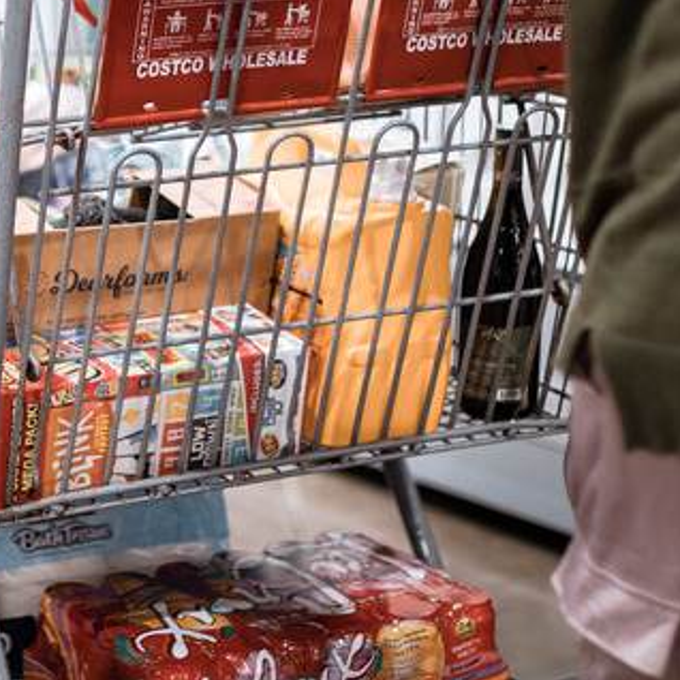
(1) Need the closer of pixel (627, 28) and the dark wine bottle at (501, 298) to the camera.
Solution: Pixel (627, 28).
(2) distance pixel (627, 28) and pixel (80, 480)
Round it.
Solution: Approximately 2 feet.
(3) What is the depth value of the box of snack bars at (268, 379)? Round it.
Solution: Approximately 7 feet.
